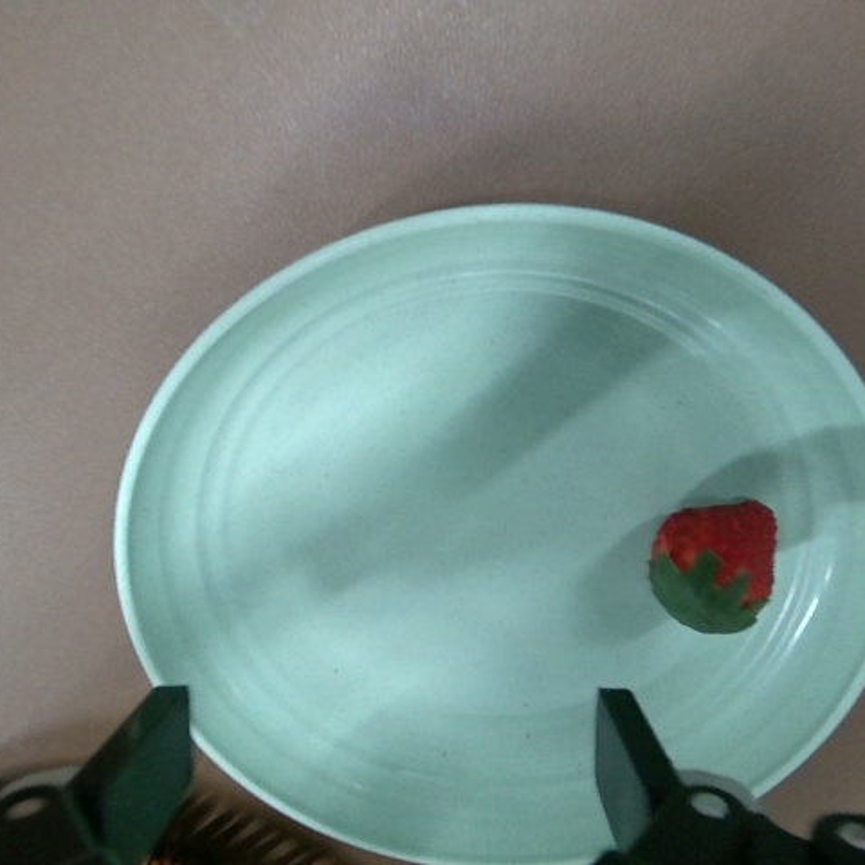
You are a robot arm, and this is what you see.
<question>How much should the hand move up or down, in its own frame, to line up with the plate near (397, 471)?
A: 5.2cm down
B: 5.2cm up</question>
<answer>B</answer>
<question>How much further along its pointing direction must the tool tip go to reach the level of the plate?
A: 0.7cm
B: 2.9cm
C: 1.4cm</question>
<answer>B</answer>
